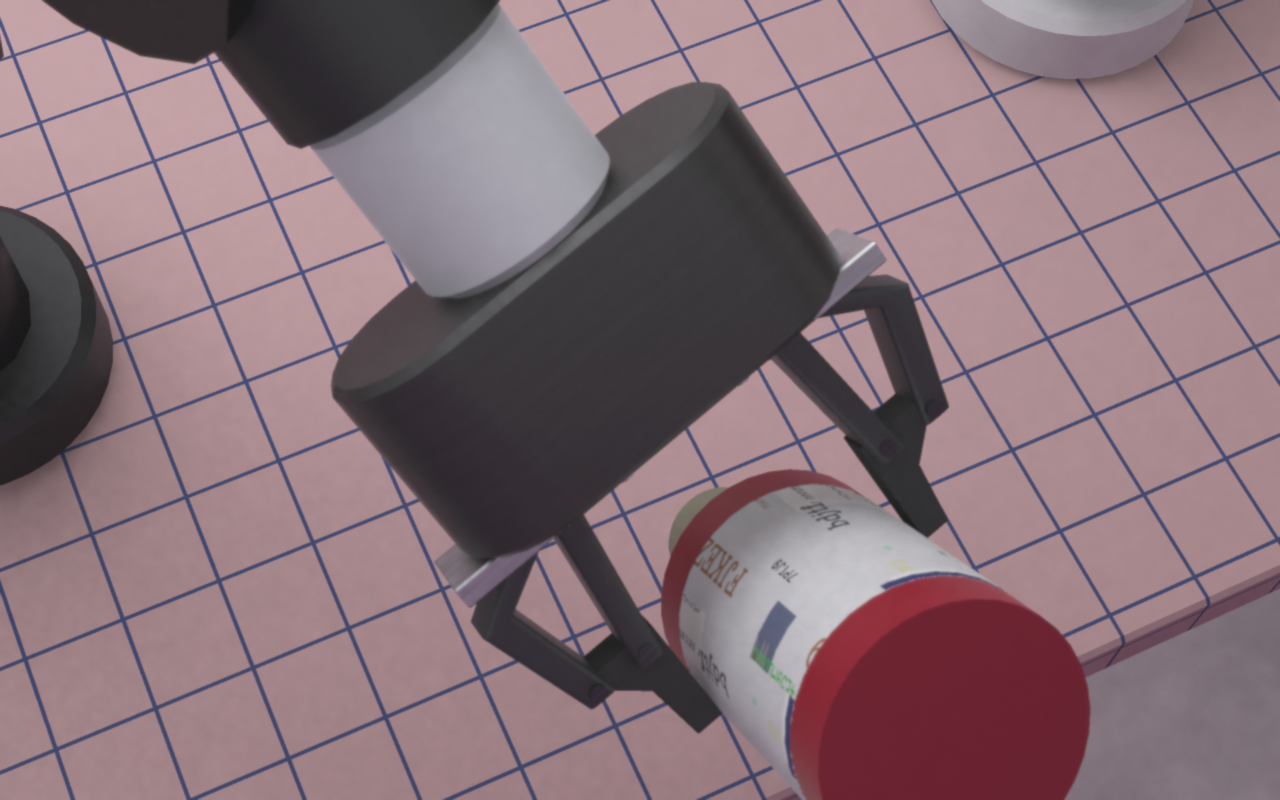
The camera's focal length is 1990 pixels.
### Taking depth into account, what's the distance between the bottle at (x=867, y=650) and the point at (x=481, y=325)? In metres, please.
0.106

### distance from camera to the bottle at (x=867, y=650)? In metres, please.
0.416

### Say the depth of the point at (x=1021, y=45). In metres, please.
0.747

### what is distance between the point at (x=869, y=487) and the point at (x=873, y=516)
In metres, please.
0.210

### i need the depth for the point at (x=71, y=131)
In metres, please.
0.743

